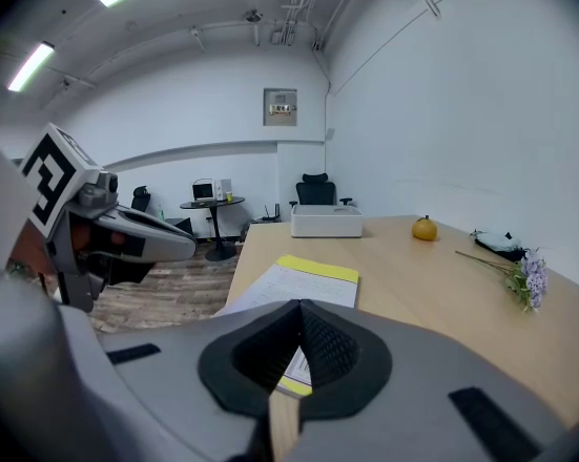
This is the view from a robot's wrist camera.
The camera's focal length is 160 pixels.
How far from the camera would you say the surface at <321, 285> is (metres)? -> 0.29 m
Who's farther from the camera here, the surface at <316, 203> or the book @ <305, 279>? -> the surface at <316, 203>
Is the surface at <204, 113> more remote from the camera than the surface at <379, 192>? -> yes
